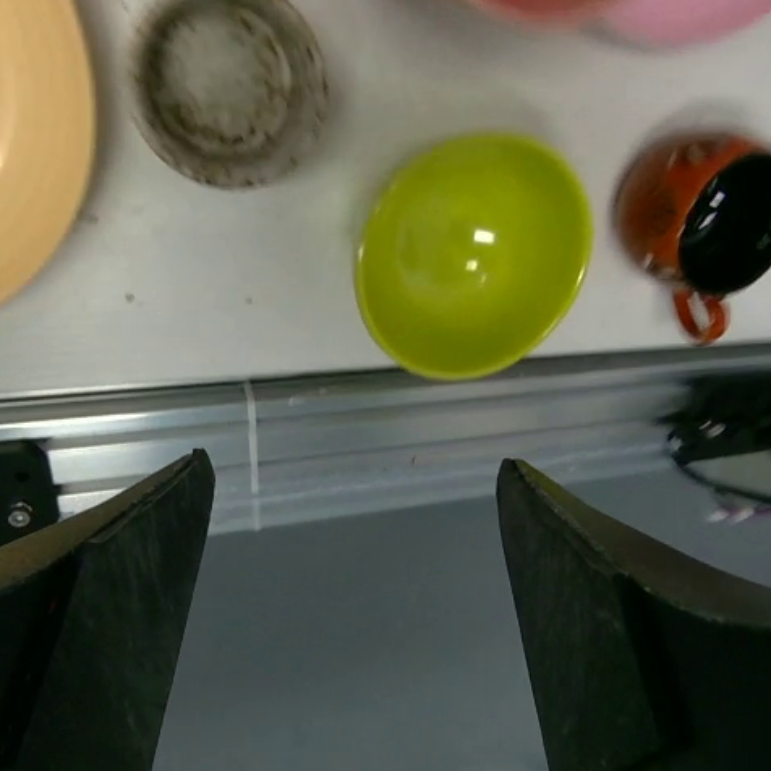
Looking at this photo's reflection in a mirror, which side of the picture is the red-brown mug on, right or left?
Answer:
left
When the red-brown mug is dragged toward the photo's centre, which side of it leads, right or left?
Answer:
left
